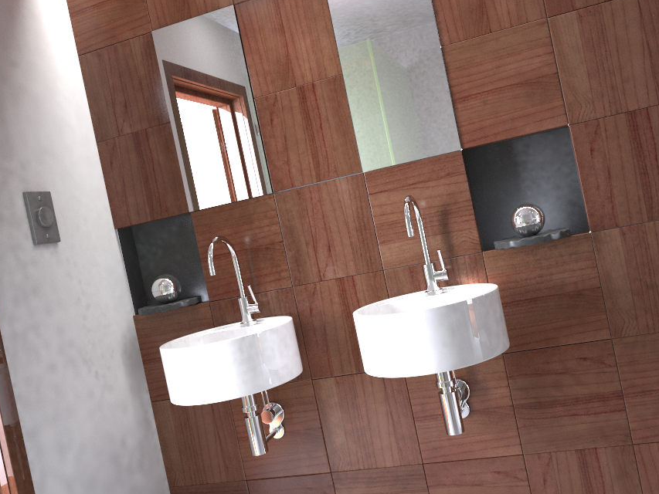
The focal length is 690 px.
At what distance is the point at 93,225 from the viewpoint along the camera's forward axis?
237 centimetres

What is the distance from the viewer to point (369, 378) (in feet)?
7.31

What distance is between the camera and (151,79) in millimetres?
2377

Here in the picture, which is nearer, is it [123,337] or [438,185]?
[438,185]

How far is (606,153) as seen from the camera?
6.41 feet

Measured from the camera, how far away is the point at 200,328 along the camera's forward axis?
2.40 m

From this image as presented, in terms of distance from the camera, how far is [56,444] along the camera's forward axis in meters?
2.02

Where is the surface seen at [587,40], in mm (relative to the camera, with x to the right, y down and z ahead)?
(738, -591, 1942)

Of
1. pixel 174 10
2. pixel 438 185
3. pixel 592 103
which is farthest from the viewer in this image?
pixel 174 10

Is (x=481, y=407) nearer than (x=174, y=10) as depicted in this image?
Yes

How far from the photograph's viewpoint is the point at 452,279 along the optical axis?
2118 mm

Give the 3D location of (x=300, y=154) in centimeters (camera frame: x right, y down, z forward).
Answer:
(-10, -30, 223)

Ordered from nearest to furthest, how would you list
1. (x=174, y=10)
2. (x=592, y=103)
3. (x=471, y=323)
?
(x=471, y=323), (x=592, y=103), (x=174, y=10)

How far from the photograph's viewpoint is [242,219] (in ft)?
7.60

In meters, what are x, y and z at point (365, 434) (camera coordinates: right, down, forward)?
(0.12, 0.62, 2.25)

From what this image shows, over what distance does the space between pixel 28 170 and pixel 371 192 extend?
1065mm

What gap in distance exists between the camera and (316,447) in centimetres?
230

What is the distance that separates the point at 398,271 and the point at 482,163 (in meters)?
0.44

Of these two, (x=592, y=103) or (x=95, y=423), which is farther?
(x=95, y=423)

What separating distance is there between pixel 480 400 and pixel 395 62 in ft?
3.56

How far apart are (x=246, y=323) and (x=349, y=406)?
0.44 meters

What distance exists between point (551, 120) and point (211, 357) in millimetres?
1197

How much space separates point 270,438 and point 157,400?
48 centimetres
